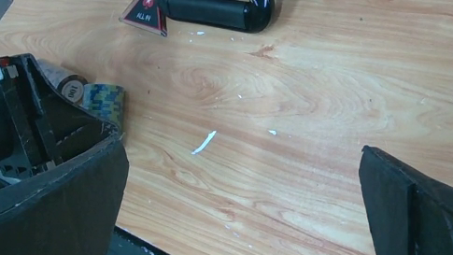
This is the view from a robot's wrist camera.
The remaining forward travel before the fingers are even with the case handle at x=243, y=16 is 19.1cm.
